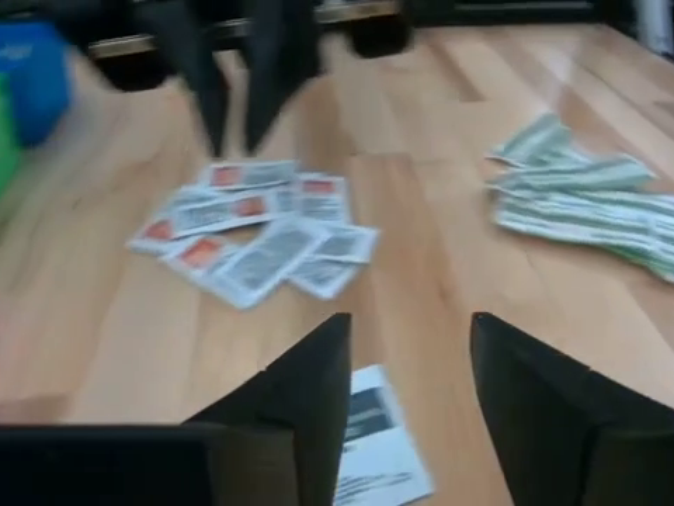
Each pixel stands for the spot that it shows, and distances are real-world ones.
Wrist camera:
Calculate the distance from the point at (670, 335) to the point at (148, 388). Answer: 9.3 inches
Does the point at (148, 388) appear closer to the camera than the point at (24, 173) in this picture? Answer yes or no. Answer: Yes
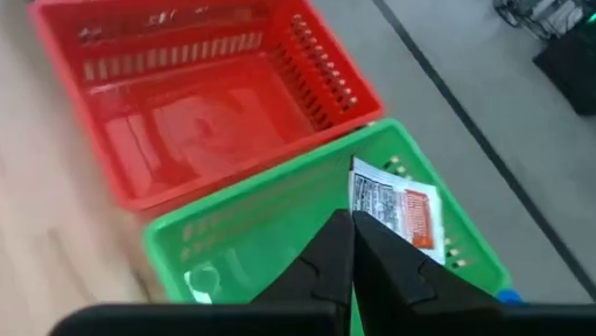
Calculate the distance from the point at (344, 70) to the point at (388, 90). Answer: 59.7 inches
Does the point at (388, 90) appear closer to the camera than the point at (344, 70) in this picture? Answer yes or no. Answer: No
